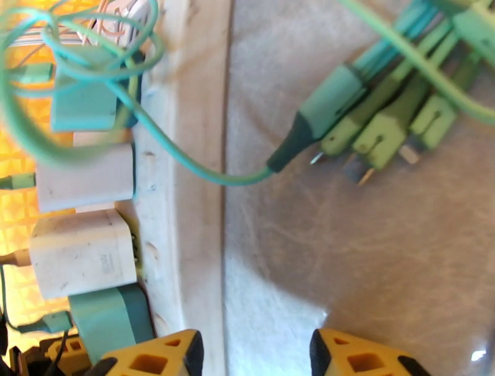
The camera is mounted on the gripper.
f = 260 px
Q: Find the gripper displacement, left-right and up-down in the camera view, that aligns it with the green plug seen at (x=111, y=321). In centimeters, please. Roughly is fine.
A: 8 centimetres to the left, 3 centimetres down
